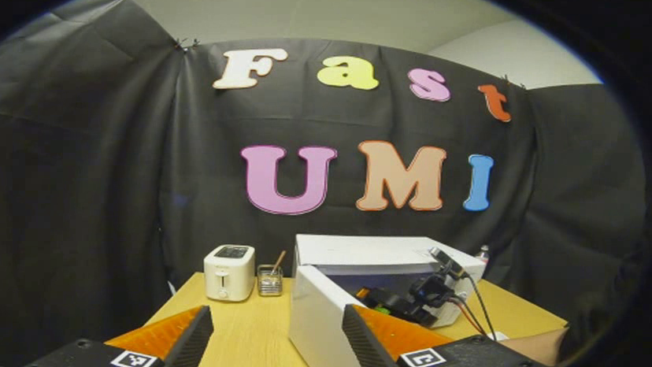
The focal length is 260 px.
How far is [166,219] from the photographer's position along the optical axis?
30.71 inches

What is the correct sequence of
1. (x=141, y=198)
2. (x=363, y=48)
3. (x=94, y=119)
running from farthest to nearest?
(x=363, y=48) → (x=141, y=198) → (x=94, y=119)

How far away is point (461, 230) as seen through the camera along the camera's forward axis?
90.0 centimetres

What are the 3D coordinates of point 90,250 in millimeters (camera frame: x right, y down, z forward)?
(-641, 188, 441)

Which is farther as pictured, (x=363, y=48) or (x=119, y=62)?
(x=363, y=48)

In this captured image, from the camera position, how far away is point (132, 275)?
1.957ft

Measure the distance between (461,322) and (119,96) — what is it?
128.1 centimetres

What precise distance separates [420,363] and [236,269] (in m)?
0.623

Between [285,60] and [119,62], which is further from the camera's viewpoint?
[285,60]

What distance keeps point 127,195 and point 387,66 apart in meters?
1.092

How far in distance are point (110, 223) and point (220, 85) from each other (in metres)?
0.671

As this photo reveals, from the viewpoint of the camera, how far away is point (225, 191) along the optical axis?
0.815 m

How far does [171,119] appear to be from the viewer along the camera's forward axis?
0.791 metres

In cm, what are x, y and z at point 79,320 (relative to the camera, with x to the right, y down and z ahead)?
(-66.5, 41.3, 32.5)

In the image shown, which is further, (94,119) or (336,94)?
(336,94)

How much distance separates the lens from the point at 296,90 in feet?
2.798

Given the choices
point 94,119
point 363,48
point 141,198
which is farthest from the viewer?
point 363,48

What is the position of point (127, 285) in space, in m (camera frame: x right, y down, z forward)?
(-0.638, 0.365, 0.561)

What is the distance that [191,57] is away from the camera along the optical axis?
0.803m

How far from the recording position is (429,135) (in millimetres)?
921

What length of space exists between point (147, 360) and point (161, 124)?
3.154 ft

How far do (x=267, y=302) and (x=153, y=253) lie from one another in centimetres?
48.1

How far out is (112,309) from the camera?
1.551 feet
